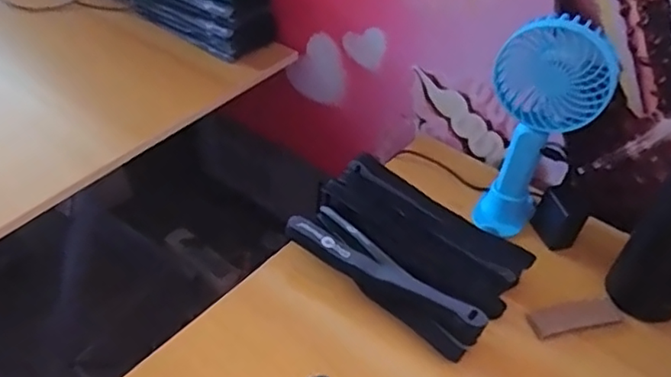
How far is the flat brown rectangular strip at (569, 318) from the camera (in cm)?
56.6
